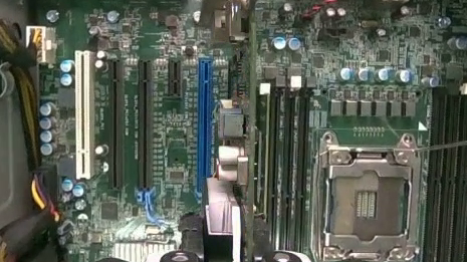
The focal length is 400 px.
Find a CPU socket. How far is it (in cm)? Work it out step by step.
Position in the image: (367, 186)
Edges: (312, 200), (418, 203)
Size in pixels = √((418 - 312)² + (203 - 200)²) = 106 px
Physical size ≈ 7.6 cm
Distance from the camera = focal length × physical size / size in pixels = 400 × 7.6 / 106 = 28.7 cm
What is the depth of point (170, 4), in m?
0.270
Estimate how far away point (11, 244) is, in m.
0.212
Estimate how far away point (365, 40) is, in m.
0.272
